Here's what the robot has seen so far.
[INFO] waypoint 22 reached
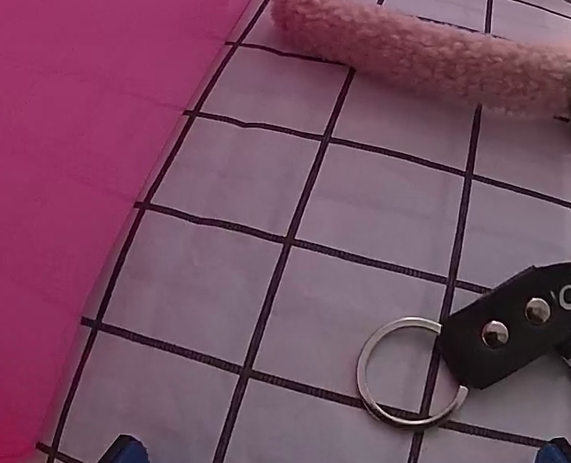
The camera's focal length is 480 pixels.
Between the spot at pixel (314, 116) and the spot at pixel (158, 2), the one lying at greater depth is the spot at pixel (314, 116).
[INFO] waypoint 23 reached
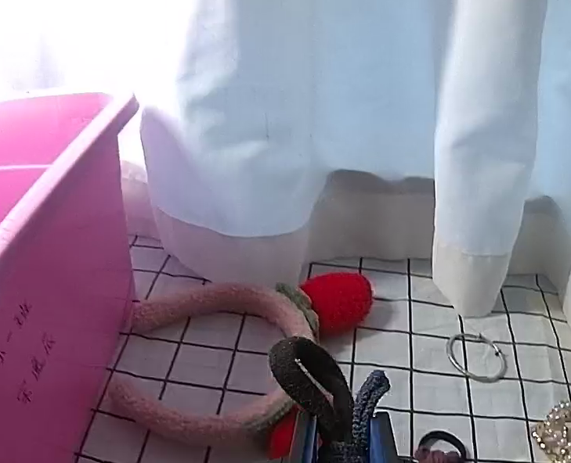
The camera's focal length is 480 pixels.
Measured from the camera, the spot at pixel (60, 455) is 27 centimetres away.
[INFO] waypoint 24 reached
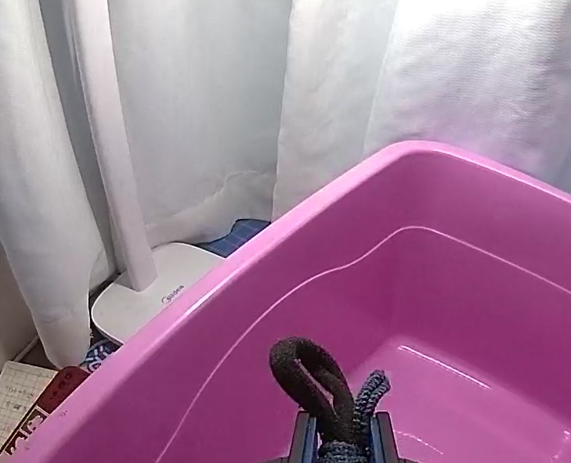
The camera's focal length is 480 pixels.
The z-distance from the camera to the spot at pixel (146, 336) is 20 centimetres.
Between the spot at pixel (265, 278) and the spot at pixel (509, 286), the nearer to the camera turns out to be the spot at pixel (265, 278).
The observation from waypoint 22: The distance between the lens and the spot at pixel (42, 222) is 10 centimetres.
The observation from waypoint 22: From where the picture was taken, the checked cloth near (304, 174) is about 15 centimetres away.
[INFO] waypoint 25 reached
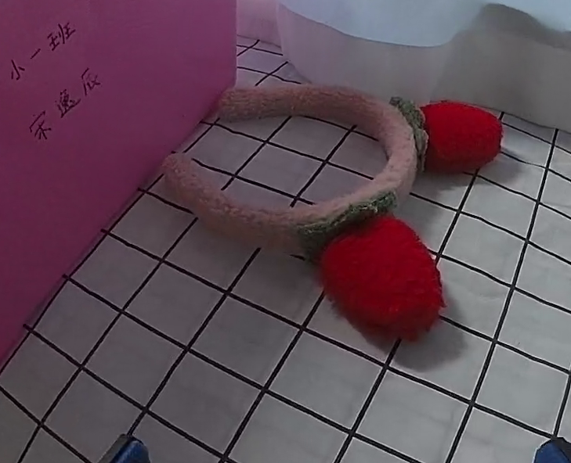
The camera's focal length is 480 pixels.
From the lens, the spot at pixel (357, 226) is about 24 centimetres away.
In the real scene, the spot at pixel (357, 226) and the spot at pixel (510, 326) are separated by 10 centimetres, point to point.
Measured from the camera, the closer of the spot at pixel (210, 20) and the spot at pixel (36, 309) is the spot at pixel (36, 309).
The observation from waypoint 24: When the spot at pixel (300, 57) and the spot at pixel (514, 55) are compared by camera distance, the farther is the spot at pixel (300, 57).
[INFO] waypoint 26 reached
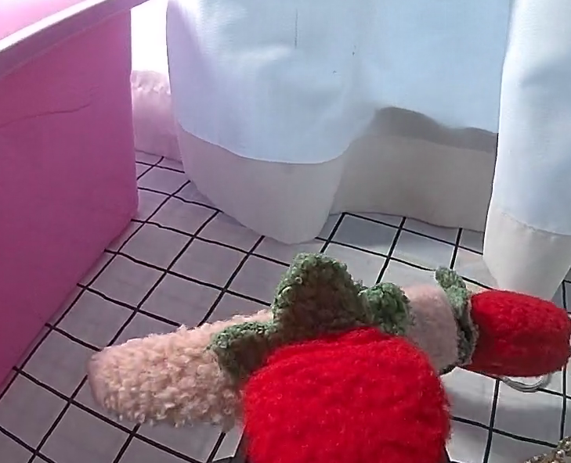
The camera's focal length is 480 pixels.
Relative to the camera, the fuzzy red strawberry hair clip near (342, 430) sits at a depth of 9 centimetres.
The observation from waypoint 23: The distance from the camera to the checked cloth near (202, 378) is 36 centimetres.
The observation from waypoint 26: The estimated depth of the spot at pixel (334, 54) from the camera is 29 centimetres.
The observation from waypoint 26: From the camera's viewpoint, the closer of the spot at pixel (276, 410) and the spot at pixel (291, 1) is the spot at pixel (276, 410).
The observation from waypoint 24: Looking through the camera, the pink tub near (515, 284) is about 33 centimetres away.
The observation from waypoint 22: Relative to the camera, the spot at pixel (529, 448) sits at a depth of 10 centimetres.
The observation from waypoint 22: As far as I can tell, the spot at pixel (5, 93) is 7 centimetres from the camera.
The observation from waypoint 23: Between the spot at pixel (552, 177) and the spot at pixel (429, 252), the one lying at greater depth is the spot at pixel (429, 252).
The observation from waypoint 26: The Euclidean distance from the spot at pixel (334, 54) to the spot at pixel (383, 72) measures 6 centimetres.
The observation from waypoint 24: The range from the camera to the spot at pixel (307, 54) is 36 centimetres.
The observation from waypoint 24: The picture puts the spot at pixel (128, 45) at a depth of 34 centimetres.
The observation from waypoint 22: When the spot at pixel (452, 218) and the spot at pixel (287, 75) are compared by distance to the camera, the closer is the spot at pixel (452, 218).
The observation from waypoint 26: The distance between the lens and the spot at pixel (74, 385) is 26 centimetres.
